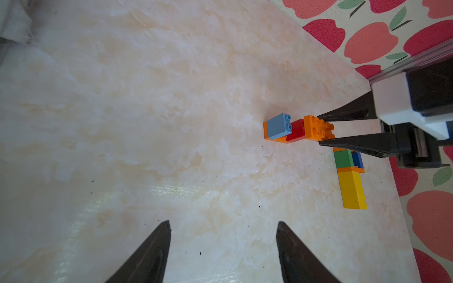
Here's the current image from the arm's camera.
<question>Trimming the picture from its left side, which would disappear sooner: the yellow stem near <351, 190> or the light blue brick near <278, 126>?</question>
<answer>the light blue brick</answer>
<question>A crop window is centered on the light blue brick near <278, 126>. To re-center it on the yellow stem near <351, 190>, which way should it slide, right or left?</question>
<answer>right</answer>
